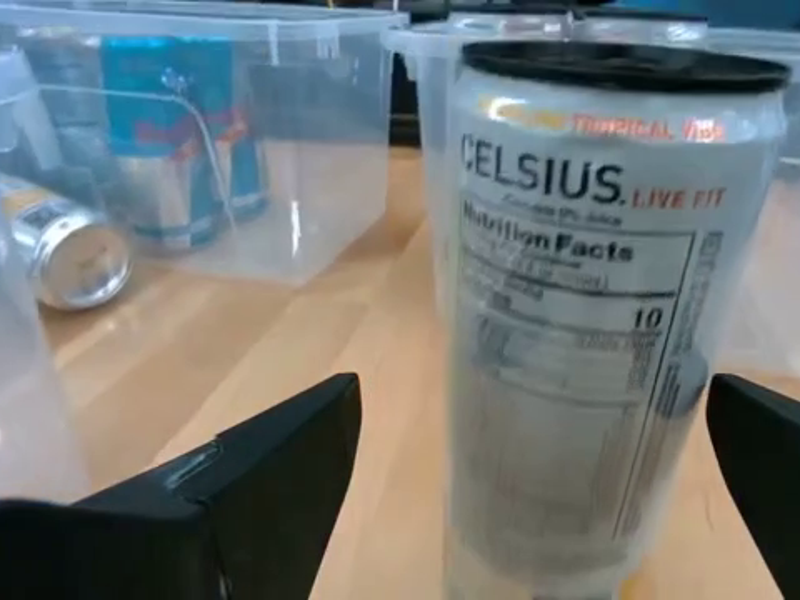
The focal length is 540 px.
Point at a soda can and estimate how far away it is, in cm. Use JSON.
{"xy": [170, 207], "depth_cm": 33.4}
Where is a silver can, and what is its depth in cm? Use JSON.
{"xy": [74, 249], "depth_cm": 28.6}
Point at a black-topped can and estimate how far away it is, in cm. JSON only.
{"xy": [615, 135], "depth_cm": 7.6}
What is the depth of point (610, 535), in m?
0.12
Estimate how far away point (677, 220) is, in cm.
8.1
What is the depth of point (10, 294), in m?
0.13
